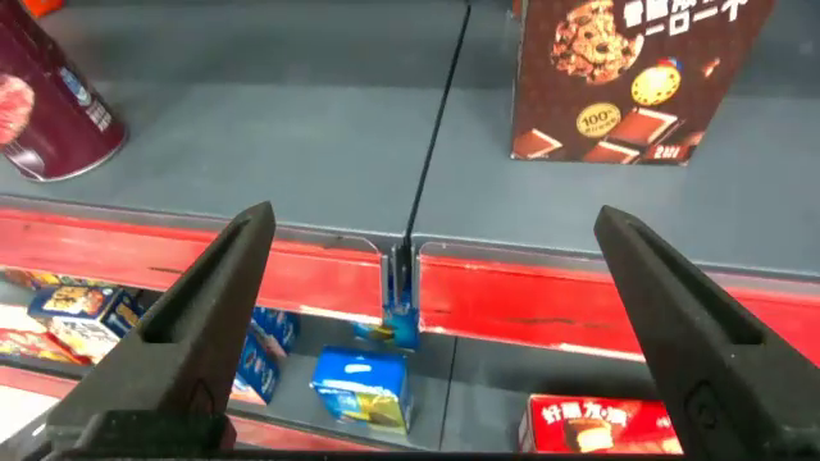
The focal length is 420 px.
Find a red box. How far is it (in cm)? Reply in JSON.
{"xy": [570, 424], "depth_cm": 41.8}
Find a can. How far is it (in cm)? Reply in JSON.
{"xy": [64, 132], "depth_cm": 24.8}
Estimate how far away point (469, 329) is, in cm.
20.7
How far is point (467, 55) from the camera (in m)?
0.31
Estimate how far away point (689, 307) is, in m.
0.08
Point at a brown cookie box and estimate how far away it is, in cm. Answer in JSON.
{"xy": [596, 117], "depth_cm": 20.4}
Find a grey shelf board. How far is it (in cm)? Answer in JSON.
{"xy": [730, 206], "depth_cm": 19.8}
